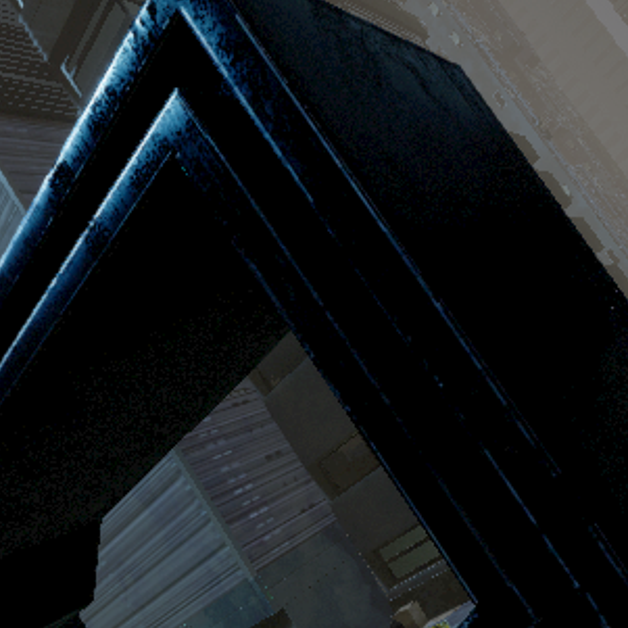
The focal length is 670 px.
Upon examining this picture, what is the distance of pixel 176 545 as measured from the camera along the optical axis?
565 inches

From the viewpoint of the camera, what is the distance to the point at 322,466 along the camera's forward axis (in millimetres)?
16167

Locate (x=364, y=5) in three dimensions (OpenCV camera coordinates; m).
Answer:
(2.71, -14.44, 34.44)

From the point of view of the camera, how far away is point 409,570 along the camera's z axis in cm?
1493

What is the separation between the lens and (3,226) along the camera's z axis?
644 inches

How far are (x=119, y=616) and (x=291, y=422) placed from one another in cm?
626

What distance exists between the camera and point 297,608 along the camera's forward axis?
43.2 feet

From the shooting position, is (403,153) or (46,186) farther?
(46,186)

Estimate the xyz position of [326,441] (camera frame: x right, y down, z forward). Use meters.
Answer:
(0.35, 3.02, 15.36)

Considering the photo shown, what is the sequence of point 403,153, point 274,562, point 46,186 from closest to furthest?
point 403,153 < point 46,186 < point 274,562

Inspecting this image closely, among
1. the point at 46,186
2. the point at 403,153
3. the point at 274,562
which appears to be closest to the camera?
the point at 403,153

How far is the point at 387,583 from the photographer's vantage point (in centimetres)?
1505

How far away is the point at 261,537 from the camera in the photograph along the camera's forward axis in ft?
45.2

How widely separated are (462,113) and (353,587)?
46.8 feet

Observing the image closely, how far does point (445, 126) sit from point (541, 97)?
78745 millimetres

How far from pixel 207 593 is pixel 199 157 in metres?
14.3

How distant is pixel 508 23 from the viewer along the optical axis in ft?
250

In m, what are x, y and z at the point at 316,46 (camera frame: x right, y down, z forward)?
(0.02, -0.50, 1.38)

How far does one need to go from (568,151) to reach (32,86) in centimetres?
6593

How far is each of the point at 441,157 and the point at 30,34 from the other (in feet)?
68.2

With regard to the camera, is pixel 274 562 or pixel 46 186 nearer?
pixel 46 186

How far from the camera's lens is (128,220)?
145cm
